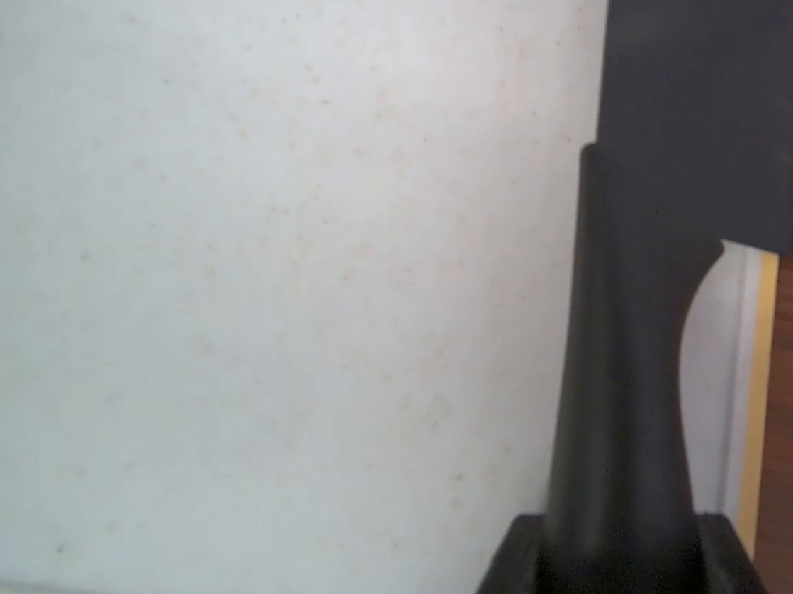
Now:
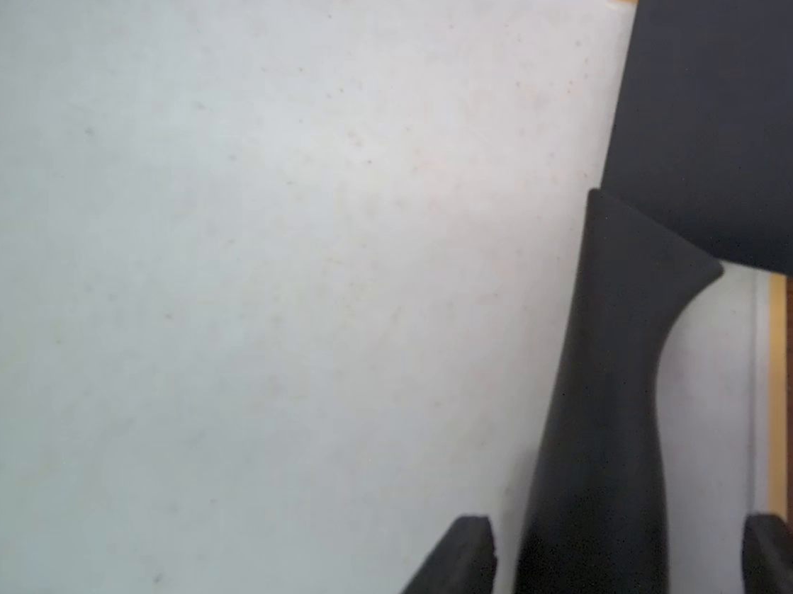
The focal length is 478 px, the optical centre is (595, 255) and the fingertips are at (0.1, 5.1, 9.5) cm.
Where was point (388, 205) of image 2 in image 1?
[345, 153]
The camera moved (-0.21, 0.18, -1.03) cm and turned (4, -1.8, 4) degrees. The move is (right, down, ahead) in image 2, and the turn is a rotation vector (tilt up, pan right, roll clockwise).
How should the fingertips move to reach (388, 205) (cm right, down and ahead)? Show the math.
Match in image 1: (345, 153)
Lens distortion: small
Corrected for the turn = (345, 153) rotated by (-4, 1.8, -4) degrees = (361, 205)
Parallax in x = 361 - 388 = -27 px
Pixels from centre = 361 - 595 = -234 px
Depth = (focal length * move right - pixels from centre * move ahead) / parallax = (478 * (-0.21) - (-234) * (-1.03)) / (-27) = (-100.38 - 241.02) / (-27) = -341.4 / (-27) = 12.6 cm
Right of the camera = (x - centre x) * depth / focal length = (388 - 595) * 12.6 / 478 = -5.5 cm
Down from the camera = (y - centre y) * depth / focal length = (205 - 255) * 12.6 / 478 = -1.3 cm
Offset = (right, down, depth) - fingertips = (-5.5, -1.3, 12.6) - (0.1, 5.1, 9.5) = (-5.6, -6.4, 3.1) cm
Between the fingers? no
